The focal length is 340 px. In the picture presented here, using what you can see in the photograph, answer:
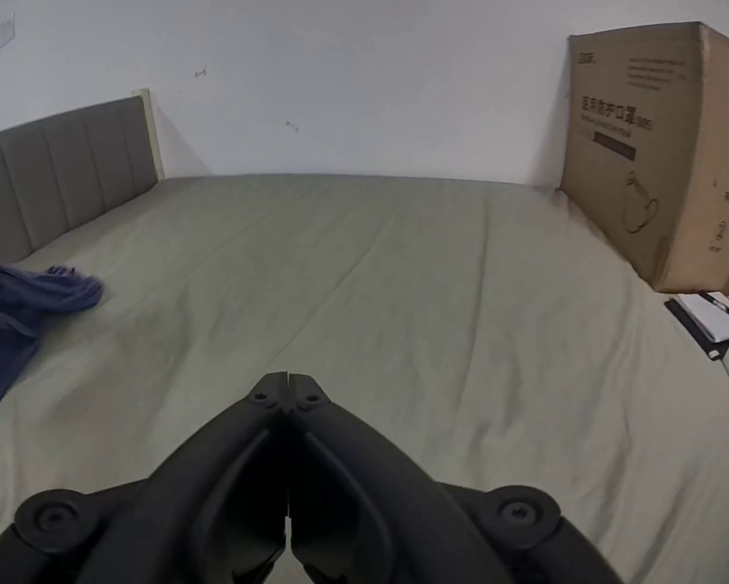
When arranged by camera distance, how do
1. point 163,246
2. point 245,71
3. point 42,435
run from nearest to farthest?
point 42,435, point 163,246, point 245,71

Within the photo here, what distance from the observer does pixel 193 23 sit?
31.21 inches

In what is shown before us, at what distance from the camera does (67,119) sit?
0.613 m

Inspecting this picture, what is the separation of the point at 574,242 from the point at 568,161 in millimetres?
437

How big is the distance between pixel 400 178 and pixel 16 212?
1.138m

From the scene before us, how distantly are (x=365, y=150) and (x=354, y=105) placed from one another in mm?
150

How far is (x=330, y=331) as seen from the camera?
447mm

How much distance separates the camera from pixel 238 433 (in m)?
0.077

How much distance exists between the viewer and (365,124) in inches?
38.64

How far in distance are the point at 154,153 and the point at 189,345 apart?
1066 mm

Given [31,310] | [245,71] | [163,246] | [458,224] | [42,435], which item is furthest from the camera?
[245,71]

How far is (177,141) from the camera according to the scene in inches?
41.71

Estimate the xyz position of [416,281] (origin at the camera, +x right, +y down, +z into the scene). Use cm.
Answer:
(8.6, -1.6, 55.1)

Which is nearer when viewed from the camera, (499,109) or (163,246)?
(163,246)

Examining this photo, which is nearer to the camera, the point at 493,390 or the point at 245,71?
the point at 493,390

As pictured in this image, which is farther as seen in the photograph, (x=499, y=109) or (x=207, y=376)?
(x=499, y=109)

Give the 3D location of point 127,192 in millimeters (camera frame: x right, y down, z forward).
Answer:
(-825, -332, 937)

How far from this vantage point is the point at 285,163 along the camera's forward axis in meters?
1.082

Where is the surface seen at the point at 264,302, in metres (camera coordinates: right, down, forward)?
(-0.150, 0.018, 0.492)

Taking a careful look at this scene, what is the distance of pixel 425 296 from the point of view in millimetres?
517

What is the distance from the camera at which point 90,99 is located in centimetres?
95.2

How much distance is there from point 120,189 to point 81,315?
723mm

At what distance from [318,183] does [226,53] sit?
0.566 m
